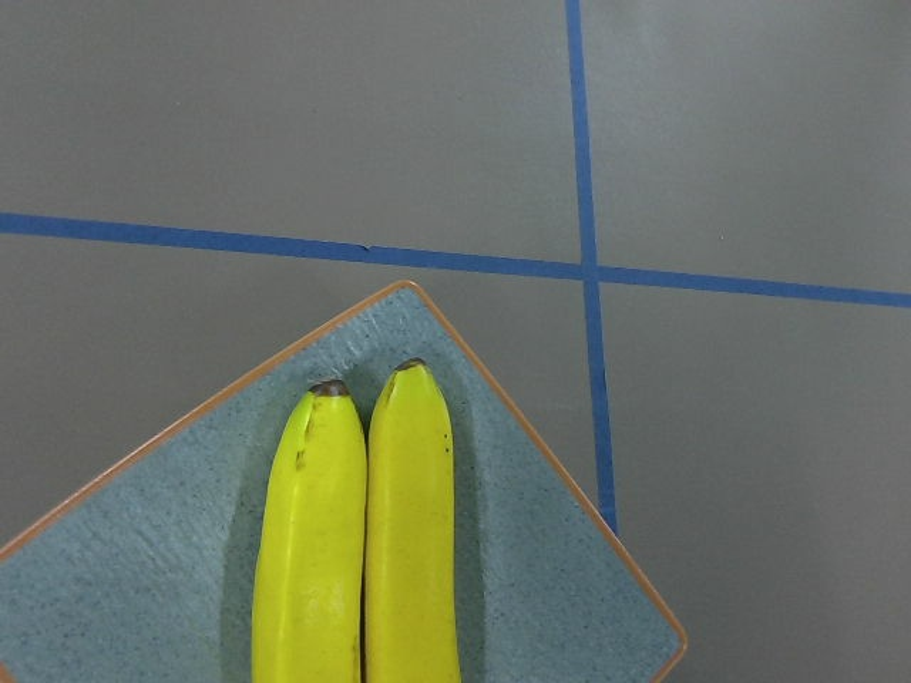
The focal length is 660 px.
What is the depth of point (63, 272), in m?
0.32
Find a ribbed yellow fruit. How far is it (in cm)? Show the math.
Location: (311, 548)
Edges: (261, 530), (364, 533)
Size in the image = sqrt((364 - 261)^2 + (533 - 530)^2) = 103 px
Physical size ≈ 3.9 cm
Distance from the camera = focal length * physical size / size in the image = 660 * 3.9 / 103 = 25.0 cm
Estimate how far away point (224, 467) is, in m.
0.27
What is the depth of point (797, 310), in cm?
43.7
